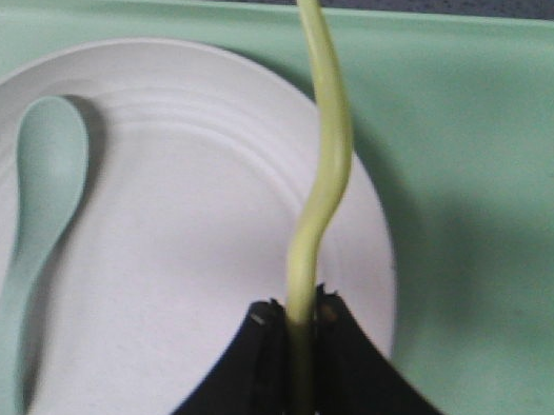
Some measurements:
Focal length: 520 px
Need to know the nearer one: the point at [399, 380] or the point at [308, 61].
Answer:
The point at [399, 380].
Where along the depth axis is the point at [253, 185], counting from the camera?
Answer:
About 0.243 metres.
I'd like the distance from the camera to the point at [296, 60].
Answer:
About 0.246 metres.
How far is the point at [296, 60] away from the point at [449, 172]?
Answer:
About 0.089 metres.
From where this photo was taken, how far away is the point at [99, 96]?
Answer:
About 0.250 metres.
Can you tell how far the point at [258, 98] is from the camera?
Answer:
About 0.239 metres.
